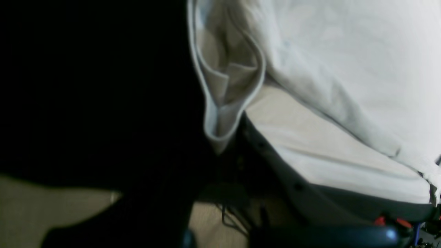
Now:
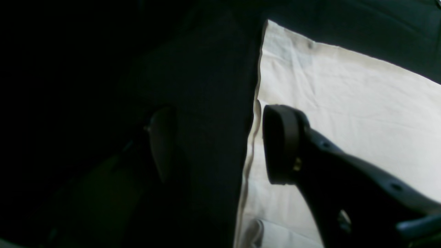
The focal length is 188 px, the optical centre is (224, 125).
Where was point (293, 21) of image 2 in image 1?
out of view
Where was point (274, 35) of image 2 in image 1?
out of view
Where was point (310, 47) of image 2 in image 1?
out of view
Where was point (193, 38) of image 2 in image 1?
out of view
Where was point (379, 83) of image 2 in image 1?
out of view
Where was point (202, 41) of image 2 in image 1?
out of view
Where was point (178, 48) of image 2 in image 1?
out of view
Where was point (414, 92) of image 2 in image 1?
out of view
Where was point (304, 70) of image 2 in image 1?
out of view
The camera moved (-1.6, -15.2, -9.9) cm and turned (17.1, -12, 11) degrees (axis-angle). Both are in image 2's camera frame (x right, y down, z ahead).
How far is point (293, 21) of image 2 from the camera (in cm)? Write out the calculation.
Match in image 1: out of view, so can't triangulate
Estimated depth ≈ 26.5 cm
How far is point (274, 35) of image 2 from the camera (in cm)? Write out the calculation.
Match in image 1: out of view, so can't triangulate
Estimated depth ≈ 25.5 cm
